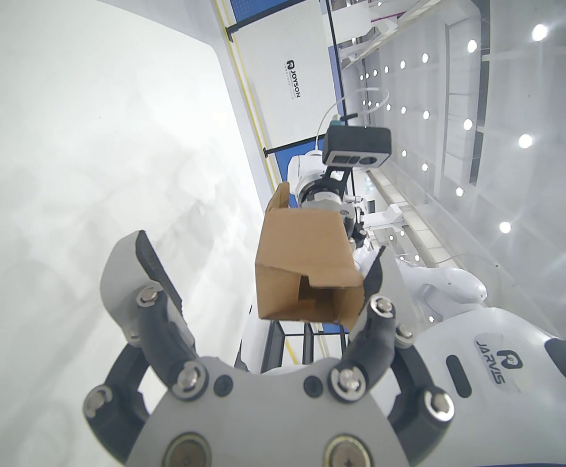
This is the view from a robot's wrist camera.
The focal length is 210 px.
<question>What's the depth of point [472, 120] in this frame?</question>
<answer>11.2 feet.</answer>
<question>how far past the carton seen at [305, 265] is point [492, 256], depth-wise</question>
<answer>11.3 feet.</answer>
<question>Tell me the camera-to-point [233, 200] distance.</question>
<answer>1.8 feet.</answer>
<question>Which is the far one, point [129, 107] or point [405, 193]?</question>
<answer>Point [405, 193].</answer>
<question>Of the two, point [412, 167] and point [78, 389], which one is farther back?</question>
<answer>Point [412, 167].</answer>
